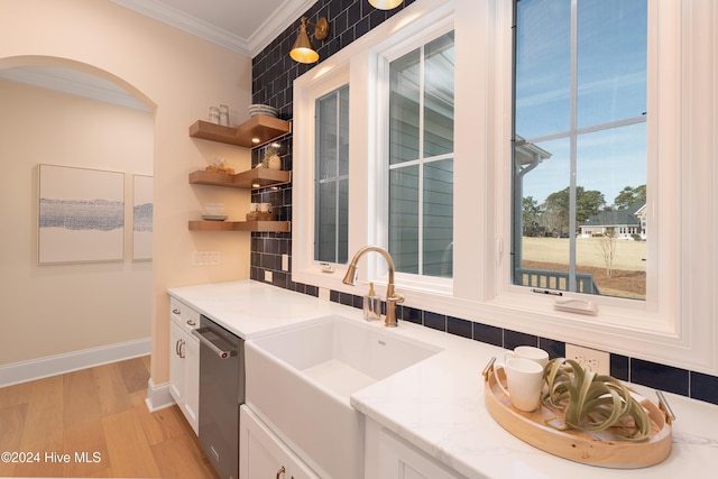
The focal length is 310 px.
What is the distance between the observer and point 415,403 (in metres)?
0.78

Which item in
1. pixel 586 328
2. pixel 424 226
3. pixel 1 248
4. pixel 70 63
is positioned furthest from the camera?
pixel 1 248

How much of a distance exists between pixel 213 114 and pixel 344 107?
113 centimetres

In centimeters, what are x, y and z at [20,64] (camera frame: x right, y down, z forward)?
(-206, -107, 188)

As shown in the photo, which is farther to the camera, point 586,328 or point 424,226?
point 424,226

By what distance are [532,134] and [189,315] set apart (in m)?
2.07

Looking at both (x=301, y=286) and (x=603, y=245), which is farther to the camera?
(x=301, y=286)

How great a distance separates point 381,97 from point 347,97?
1.29ft

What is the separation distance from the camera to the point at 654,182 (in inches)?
35.9

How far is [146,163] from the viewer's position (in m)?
3.24

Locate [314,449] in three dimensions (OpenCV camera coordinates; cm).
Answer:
(-13, 62, 92)

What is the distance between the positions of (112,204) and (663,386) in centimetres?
400

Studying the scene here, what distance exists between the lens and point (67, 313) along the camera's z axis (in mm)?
2848

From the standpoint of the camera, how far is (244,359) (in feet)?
4.24

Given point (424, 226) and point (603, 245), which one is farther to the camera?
point (424, 226)

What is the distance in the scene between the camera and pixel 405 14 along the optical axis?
57.6 inches

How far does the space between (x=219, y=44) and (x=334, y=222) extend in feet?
6.08

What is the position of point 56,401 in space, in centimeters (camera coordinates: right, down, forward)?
(-229, 122, 234)

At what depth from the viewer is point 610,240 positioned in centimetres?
101

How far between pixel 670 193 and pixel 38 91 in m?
4.31

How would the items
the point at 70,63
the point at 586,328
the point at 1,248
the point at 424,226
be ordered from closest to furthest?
the point at 586,328 → the point at 424,226 → the point at 70,63 → the point at 1,248

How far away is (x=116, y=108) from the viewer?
310 centimetres

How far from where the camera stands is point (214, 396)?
4.97 ft
